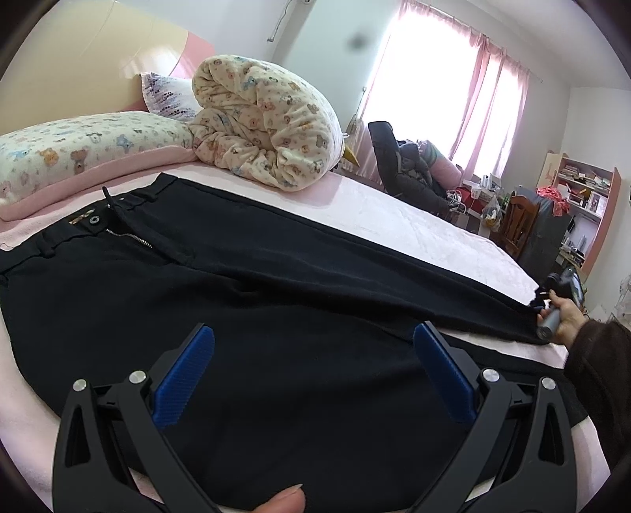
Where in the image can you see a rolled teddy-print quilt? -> (x=264, y=122)
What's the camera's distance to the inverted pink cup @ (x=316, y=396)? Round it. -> Inverted pink cup not found.
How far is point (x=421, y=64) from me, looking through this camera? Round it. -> Approximately 162 cm.
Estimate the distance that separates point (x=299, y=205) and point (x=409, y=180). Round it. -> Approximately 120 cm.
